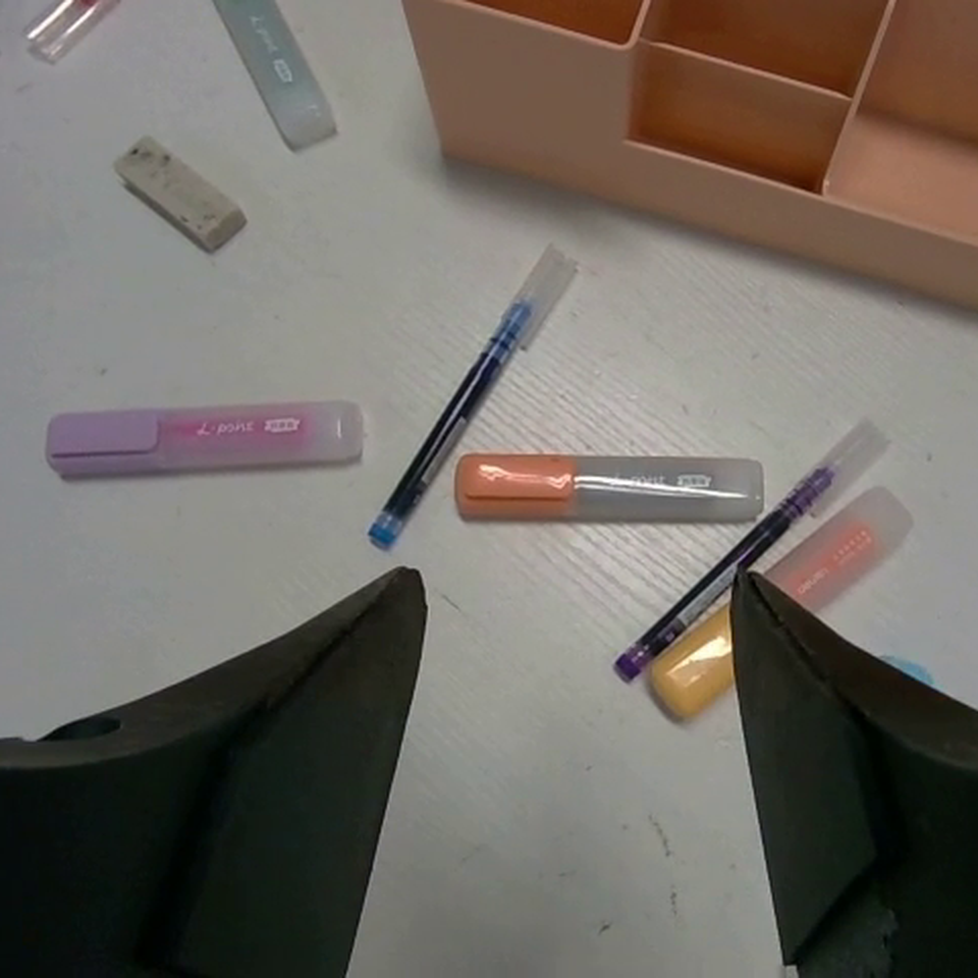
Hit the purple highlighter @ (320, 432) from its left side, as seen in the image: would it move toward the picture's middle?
Yes

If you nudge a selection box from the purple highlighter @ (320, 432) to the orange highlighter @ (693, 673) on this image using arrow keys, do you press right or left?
Right

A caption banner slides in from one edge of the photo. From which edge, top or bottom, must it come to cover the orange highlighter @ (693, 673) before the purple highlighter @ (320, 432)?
Bottom

